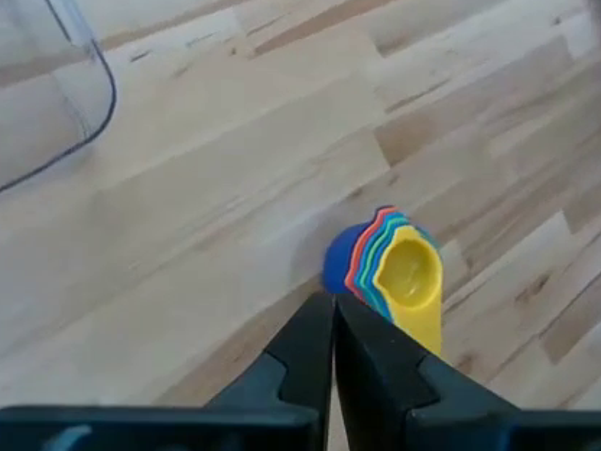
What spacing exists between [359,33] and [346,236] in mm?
188

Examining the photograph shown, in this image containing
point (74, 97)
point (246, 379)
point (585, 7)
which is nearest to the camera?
point (246, 379)

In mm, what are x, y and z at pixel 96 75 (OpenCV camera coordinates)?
(-145, -106, 331)

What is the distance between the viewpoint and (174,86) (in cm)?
35.2

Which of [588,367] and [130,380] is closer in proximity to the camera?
[130,380]

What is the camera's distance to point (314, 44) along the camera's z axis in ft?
1.32

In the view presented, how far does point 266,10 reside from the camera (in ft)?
1.27

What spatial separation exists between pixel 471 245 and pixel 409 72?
0.572ft

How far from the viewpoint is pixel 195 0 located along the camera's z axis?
1.194 feet

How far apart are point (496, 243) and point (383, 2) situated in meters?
0.26

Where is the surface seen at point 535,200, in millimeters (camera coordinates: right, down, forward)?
(247, -26, 494)

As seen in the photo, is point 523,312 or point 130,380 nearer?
point 130,380

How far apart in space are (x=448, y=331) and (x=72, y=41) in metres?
0.39

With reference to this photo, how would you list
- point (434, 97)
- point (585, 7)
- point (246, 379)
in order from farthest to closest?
point (585, 7) > point (434, 97) > point (246, 379)

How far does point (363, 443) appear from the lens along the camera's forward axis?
0.08 meters

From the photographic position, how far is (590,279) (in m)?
0.52

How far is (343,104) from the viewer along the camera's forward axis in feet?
1.34

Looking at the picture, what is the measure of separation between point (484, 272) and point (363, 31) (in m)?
0.26

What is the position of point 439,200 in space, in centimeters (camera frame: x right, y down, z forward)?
(13.1, -2.4, 44.4)

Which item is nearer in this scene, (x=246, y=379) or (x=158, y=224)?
(x=246, y=379)

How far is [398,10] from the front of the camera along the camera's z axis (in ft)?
1.45

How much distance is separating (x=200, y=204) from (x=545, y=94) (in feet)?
1.31

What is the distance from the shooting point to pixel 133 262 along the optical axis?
0.33 meters
